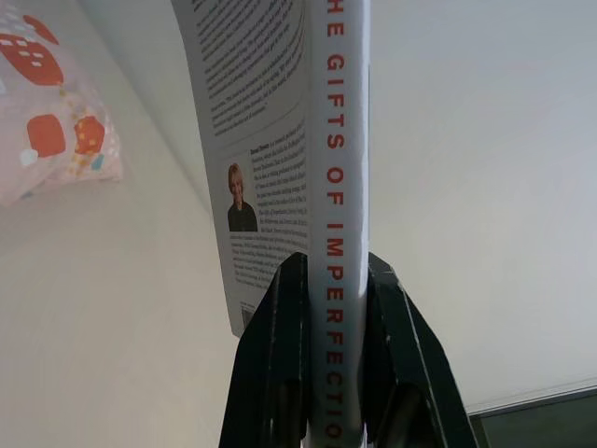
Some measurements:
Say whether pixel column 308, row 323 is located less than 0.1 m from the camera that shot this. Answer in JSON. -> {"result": true}
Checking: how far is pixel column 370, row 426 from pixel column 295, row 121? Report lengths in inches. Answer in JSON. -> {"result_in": 3.3}
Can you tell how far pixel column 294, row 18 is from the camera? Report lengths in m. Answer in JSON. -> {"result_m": 0.105}
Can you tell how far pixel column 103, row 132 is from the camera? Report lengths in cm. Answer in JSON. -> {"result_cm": 55.9}
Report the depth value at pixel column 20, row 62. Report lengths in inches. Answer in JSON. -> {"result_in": 17.3}
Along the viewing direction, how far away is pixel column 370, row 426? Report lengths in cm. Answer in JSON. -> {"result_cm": 7.2}
